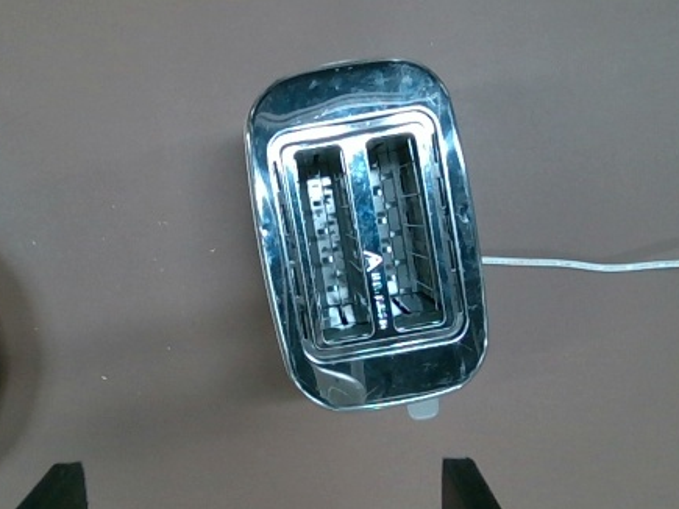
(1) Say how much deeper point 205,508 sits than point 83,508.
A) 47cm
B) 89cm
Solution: A
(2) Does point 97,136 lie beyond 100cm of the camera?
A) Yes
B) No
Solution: B
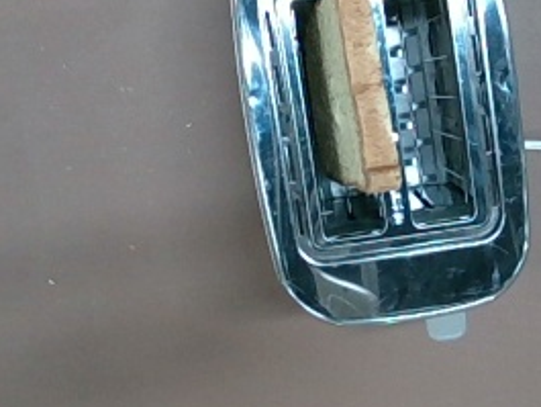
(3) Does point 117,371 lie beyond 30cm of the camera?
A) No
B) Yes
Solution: B
